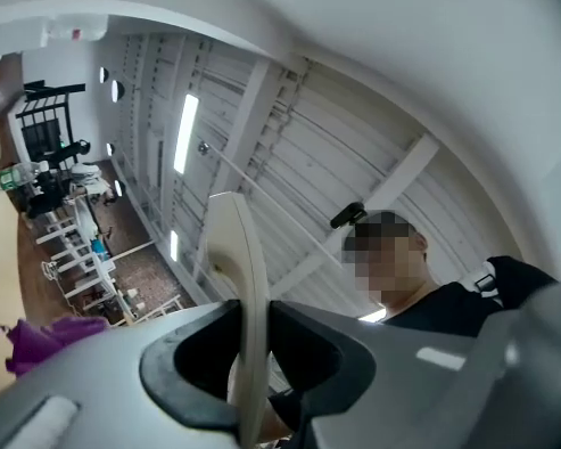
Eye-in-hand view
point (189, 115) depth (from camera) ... 1.86 metres
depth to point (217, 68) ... 1.98 metres
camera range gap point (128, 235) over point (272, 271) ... 0.59 metres
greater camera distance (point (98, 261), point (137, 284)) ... point (137, 284)
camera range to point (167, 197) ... 3.82 metres
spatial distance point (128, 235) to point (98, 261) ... 1.97 metres
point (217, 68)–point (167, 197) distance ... 3.24 metres
